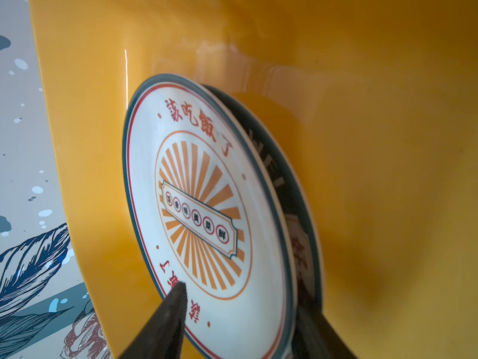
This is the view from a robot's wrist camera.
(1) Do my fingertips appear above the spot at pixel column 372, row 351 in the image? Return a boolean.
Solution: true
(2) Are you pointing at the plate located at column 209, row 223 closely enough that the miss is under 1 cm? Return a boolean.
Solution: false
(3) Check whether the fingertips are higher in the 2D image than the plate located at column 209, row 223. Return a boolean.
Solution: false
